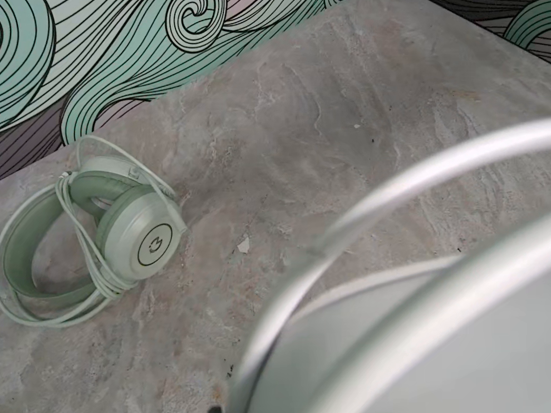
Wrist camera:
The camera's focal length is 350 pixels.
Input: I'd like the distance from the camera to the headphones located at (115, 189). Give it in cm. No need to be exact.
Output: 39 cm
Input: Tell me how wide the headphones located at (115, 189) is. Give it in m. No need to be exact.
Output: 0.24 m
